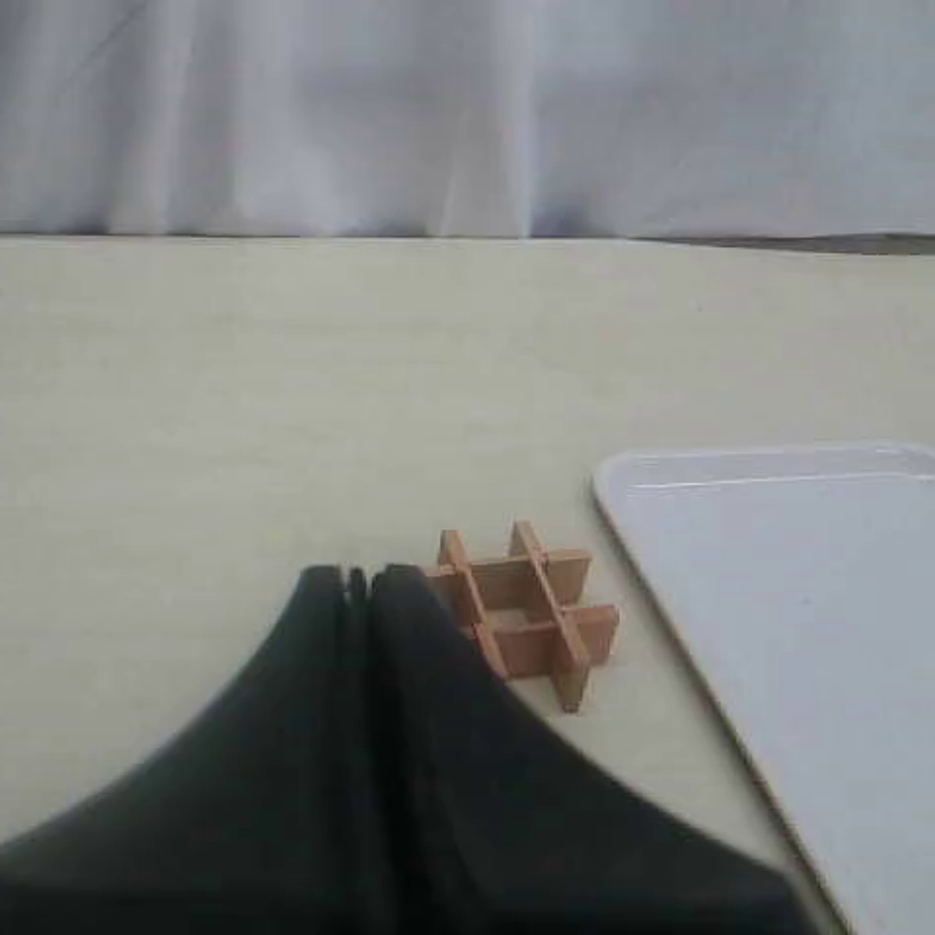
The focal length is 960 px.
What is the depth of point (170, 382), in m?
0.510
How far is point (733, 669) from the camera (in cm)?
36.1
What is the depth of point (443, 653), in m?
0.092
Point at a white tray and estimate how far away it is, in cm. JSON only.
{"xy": [826, 579], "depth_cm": 40.6}
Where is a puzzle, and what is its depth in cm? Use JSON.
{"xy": [515, 604], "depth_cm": 38.1}
